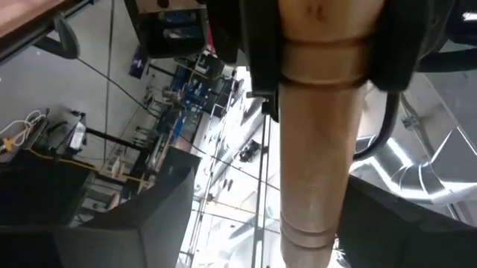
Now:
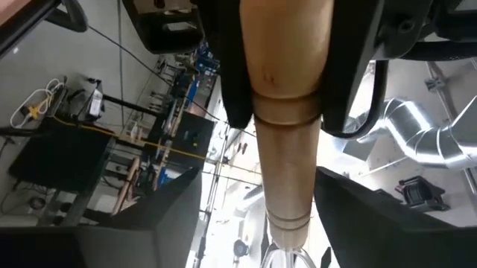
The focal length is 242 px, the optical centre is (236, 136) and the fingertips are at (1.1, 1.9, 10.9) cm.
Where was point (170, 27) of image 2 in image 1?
[171, 33]
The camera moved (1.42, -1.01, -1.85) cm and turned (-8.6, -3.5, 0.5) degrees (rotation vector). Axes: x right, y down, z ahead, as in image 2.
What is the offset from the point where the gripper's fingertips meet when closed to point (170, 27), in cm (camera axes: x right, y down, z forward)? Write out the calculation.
Match in image 1: (171, 33)
Lens distortion: small
Without the rotation = (171, 33) rotated by (8.6, 3.5, -0.5) degrees = (181, -11)
Shift in y = -11 - 27 = -38 px
Pixels from centre = -11 - 136 = -147 px
Depth = (focal length * move down - pixels from centre * move ahead) / shift = (242 * (-1.01) - (-147) * (-1.85)) / (-38) = (-244.42 - 271.95) / (-38) = -516.37 / (-38) = 13.6 cm
Right of the camera = (x - centre x) * depth / focal length = (170 - 236) * 13.6 / 242 = -3.7 cm
Down from the camera = (y - centre y) * depth / focal length = (27 - 136) * 13.6 / 242 = -6.1 cm
From the fingertips = (right, down, depth) - fingertips = (-3.7, -6.1, 13.6) - (1.1, 1.9, 10.9) = (-4.8, -8.0, 2.7) cm
Is that point where the fingertips would close? no
